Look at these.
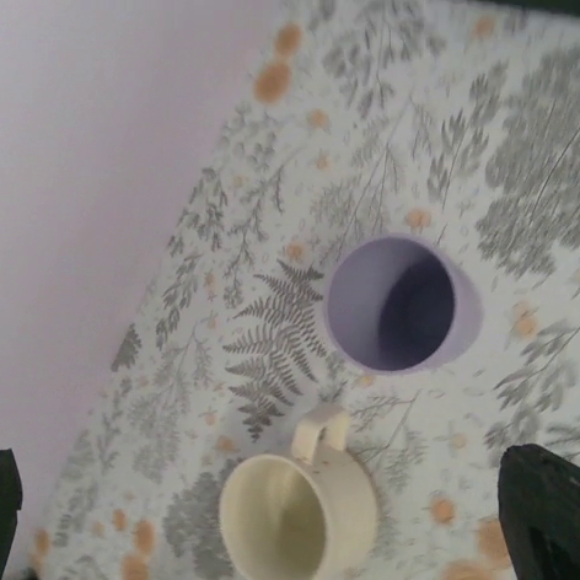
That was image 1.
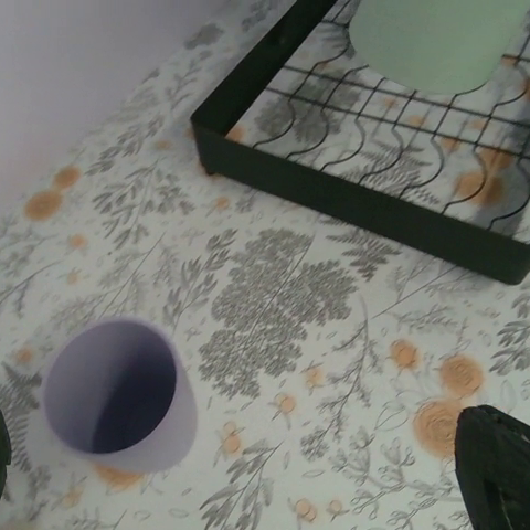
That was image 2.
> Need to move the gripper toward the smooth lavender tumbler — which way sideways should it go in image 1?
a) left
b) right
b)
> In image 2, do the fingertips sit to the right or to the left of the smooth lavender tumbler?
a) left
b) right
b)
